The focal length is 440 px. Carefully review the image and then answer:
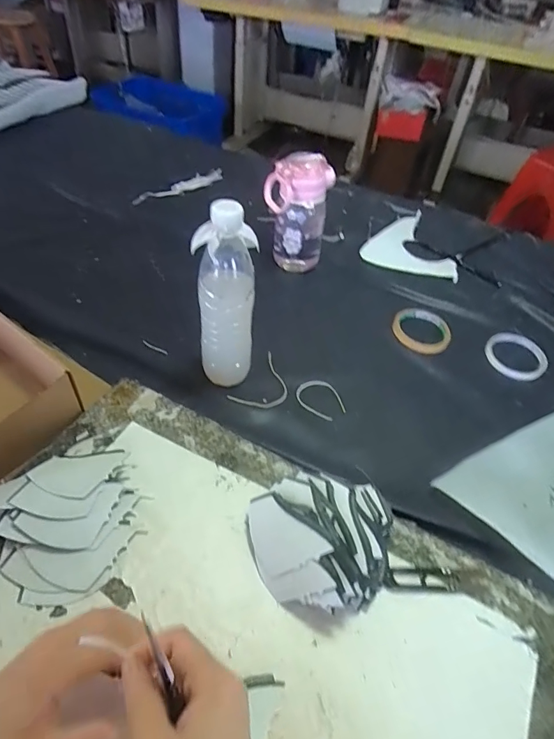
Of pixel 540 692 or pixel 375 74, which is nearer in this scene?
pixel 540 692

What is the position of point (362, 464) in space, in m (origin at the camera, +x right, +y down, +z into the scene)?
(0.099, 0.110, 0.517)

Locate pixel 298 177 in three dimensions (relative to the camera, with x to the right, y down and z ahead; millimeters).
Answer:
(31, -289, 687)

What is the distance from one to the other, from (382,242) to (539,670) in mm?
700

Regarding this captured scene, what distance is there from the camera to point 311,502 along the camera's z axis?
16.12 inches

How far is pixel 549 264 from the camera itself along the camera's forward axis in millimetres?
847

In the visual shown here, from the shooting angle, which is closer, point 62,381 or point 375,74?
point 62,381

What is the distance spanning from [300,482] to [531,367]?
1.428 ft

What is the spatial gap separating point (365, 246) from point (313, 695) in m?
0.727

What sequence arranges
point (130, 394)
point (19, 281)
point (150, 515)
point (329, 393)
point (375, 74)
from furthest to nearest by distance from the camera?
point (375, 74) → point (19, 281) → point (329, 393) → point (130, 394) → point (150, 515)

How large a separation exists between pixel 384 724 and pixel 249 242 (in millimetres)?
451

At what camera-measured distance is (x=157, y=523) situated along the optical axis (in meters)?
0.429

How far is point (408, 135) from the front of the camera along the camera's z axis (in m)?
2.333

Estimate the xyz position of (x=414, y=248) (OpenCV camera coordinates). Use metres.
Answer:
(0.261, -0.229, 0.870)

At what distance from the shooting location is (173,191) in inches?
37.88

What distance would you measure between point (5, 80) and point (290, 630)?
4.891 feet

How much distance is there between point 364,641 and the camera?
37.9 cm

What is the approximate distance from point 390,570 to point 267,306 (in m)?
0.474

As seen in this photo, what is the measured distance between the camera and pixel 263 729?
1.064 ft

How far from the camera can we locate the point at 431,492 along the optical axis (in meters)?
0.498

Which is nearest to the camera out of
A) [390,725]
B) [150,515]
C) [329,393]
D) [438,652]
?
[390,725]

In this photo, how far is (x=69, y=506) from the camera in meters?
0.402

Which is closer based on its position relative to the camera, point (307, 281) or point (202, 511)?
point (202, 511)
